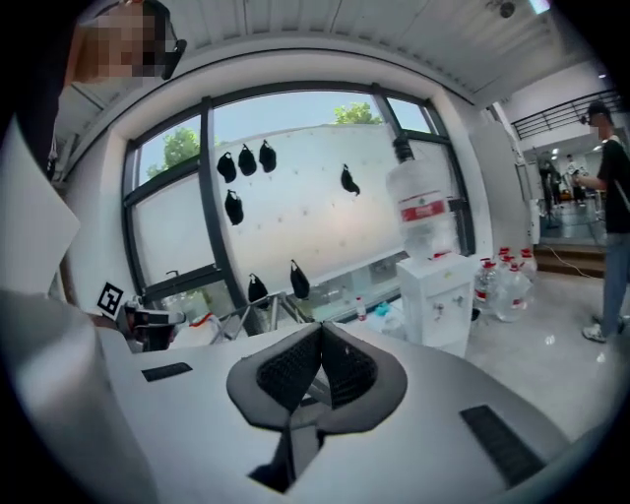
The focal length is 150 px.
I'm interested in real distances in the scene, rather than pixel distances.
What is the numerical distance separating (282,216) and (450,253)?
3.373 ft

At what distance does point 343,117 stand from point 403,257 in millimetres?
1407

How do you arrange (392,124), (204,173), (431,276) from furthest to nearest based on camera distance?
(392,124)
(204,173)
(431,276)

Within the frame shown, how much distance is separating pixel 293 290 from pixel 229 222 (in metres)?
0.674

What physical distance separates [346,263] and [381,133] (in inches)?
50.10

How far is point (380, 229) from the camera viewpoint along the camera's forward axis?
119.7 centimetres

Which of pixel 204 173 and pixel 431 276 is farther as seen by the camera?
pixel 204 173

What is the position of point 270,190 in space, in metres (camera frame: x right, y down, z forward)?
(-0.382, -0.444, 0.991)

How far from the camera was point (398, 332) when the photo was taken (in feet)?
2.910

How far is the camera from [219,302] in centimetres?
95.9

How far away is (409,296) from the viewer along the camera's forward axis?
0.698 meters

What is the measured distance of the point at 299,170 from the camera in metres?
1.024

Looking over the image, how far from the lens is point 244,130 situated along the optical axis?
910 mm

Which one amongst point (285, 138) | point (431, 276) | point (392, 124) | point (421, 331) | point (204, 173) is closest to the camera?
point (431, 276)

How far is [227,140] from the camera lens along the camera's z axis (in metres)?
0.887

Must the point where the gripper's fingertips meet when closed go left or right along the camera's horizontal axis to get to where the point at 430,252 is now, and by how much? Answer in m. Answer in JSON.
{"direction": "right", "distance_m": 0.479}

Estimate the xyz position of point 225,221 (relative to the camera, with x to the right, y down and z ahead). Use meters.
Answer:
(-0.686, -0.214, 0.929)

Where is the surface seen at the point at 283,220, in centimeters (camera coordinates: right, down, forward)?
(-28.8, -23.0, 102.7)

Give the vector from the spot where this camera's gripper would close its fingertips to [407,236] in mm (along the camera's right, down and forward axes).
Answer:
(391, -125, 527)

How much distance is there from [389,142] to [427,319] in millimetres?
1495

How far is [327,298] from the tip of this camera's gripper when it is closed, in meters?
1.101

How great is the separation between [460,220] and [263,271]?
89.95 inches

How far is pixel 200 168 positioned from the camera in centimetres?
78.3

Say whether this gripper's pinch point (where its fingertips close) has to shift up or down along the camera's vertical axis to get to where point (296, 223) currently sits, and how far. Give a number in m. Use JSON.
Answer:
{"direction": "up", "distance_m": 0.257}

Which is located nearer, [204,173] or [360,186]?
[204,173]

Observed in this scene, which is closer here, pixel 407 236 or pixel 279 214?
pixel 407 236

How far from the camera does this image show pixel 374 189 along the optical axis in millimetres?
1160
